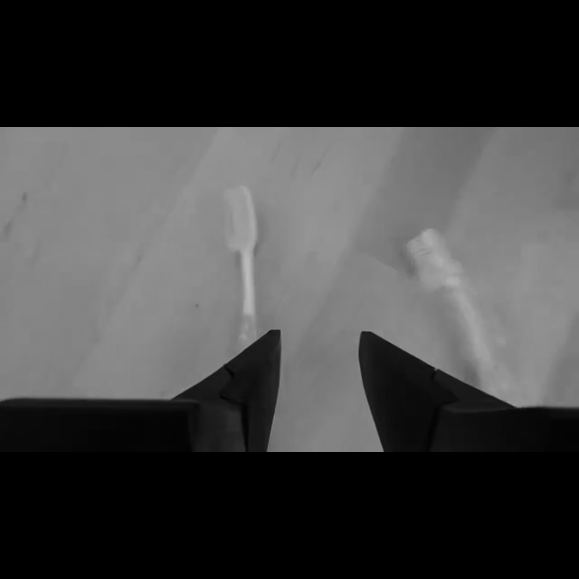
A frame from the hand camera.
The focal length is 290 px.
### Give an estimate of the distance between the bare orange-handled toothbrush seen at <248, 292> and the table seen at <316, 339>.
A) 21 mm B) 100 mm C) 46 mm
C)

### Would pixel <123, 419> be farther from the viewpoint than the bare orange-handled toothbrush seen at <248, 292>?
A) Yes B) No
B)

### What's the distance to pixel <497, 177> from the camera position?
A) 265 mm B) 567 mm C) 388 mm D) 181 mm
D)

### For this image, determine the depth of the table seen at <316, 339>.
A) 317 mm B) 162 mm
B)

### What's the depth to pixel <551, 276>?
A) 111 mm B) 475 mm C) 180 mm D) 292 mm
C)

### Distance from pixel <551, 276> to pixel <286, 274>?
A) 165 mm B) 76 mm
A)

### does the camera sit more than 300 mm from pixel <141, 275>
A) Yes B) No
B)

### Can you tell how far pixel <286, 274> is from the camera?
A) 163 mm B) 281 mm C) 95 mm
A)

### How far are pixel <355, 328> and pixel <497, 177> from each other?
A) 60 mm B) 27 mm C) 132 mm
C)

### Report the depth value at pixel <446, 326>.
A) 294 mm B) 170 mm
B)

